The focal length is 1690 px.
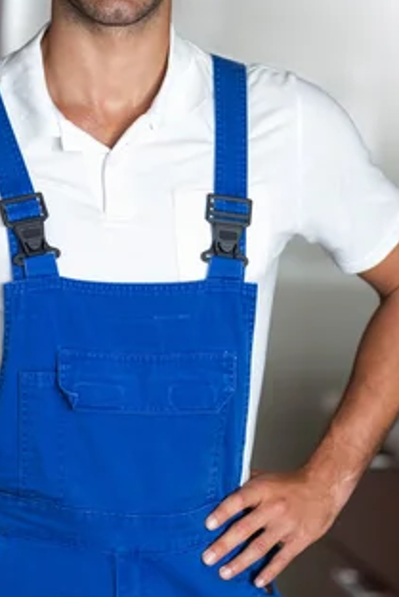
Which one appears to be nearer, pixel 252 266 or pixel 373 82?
pixel 252 266

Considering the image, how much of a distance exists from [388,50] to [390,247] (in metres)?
2.10

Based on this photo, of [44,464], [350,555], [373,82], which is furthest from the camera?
[373,82]

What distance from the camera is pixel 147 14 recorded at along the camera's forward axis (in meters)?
1.80

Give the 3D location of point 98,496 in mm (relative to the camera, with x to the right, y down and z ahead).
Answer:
(-100, 195, 1664)

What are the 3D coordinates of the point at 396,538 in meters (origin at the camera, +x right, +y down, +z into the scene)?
(0.36, 0.44, 3.11)

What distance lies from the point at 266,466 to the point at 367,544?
751mm

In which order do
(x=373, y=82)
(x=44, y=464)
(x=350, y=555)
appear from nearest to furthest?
1. (x=44, y=464)
2. (x=350, y=555)
3. (x=373, y=82)

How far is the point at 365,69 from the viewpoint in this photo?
3920 mm

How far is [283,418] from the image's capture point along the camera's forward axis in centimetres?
394

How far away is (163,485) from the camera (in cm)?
169

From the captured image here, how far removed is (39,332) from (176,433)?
17cm

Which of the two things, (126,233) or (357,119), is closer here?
(126,233)

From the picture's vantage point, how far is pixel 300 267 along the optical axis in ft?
12.9

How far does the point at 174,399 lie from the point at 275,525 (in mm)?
194

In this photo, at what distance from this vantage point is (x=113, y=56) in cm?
182

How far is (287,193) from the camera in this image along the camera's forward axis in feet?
5.92

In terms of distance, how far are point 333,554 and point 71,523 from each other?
183 centimetres

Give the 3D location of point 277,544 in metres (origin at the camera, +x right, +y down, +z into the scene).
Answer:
(0.08, 0.26, 1.79)

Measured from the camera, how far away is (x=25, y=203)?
1685 millimetres

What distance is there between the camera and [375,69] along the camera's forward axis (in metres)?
3.93

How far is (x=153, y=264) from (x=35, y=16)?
2.11 metres

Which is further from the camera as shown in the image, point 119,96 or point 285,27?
point 285,27
